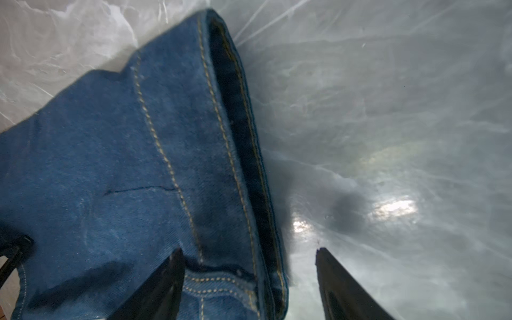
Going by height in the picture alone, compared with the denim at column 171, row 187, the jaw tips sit lower.
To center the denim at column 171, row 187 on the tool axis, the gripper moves 4.7 cm to the left and 2.1 cm up.
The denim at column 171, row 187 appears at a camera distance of 11.0 cm.
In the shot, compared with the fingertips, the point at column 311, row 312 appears lower.
